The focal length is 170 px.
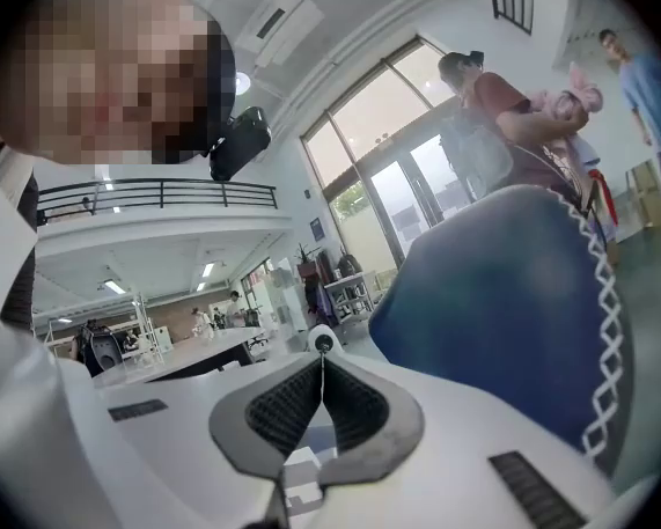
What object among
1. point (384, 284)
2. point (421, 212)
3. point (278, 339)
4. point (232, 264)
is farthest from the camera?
point (232, 264)

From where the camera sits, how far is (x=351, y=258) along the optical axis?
296.8 cm

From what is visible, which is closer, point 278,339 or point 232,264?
point 278,339

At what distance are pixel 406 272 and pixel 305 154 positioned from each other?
169.89 inches

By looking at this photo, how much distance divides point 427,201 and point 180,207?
4.272 metres

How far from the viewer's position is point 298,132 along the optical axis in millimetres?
3662

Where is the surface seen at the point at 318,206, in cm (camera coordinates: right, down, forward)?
(-23.2, -117.5, 345.1)

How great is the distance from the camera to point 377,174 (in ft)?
9.400

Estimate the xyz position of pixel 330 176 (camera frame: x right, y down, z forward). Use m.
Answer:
(0.005, -1.885, 3.533)

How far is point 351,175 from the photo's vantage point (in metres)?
3.168

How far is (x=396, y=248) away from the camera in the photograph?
2869mm

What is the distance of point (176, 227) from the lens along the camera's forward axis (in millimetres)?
2289

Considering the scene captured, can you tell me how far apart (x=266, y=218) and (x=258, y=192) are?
85.0 centimetres

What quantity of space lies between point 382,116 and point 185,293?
8519 mm

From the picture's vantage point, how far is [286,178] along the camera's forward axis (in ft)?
12.913

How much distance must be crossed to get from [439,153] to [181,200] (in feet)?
14.732

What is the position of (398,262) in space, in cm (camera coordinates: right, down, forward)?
(115.9, -4.2, 286.7)

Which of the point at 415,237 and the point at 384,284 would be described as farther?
the point at 384,284

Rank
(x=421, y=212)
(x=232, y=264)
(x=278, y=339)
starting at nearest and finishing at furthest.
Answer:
(x=421, y=212) → (x=278, y=339) → (x=232, y=264)

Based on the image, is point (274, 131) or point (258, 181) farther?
point (258, 181)

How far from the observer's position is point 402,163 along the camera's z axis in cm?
256.0

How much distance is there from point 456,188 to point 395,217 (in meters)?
1.059

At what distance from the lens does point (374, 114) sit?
8.734 feet
